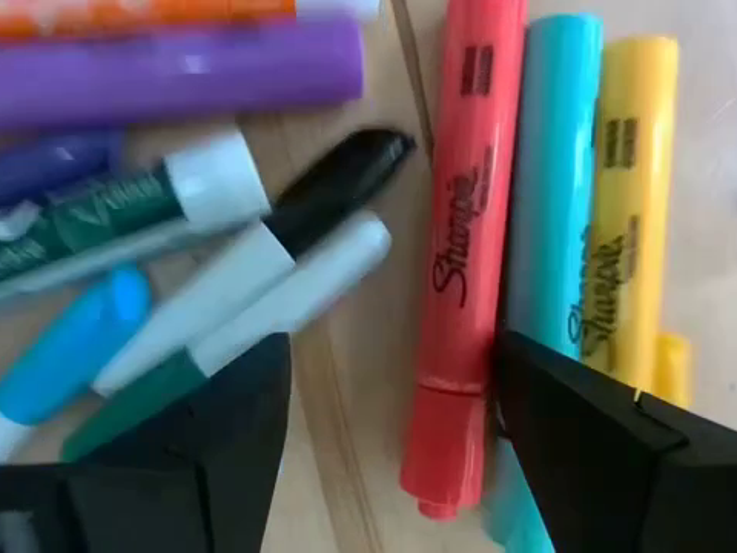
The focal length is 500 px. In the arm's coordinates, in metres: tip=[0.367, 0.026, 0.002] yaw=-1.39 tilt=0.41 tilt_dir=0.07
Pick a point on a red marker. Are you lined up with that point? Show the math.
Red marker: pixel (450, 277)
Where the gripper would land: (396, 353)
Error right in the image ≈ 0.010 m
Error up in the image ≈ 0.016 m
Image right, in the arm's axes = (cos(yaw), sin(yaw)) = (cos(-1.39), sin(-1.39)) = (0.180, -0.984)
Image up, in the arm's axes = (-sin(yaw), cos(yaw)) = (0.984, 0.180)
Move = error right * image right + error up * image up = 0.010 * (0.180, -0.984) + 0.016 * (0.984, 0.180) = (0.018, -0.007) m
Goal = tip + move = (0.367, 0.026) + (0.018, -0.007) = (0.385, 0.019) m
Distance to move = sqrt(0.018^2 + (-0.007)^2) = 0.019 m
Lined up (within 0.02 m)? 0.019 < 0.02, so yes
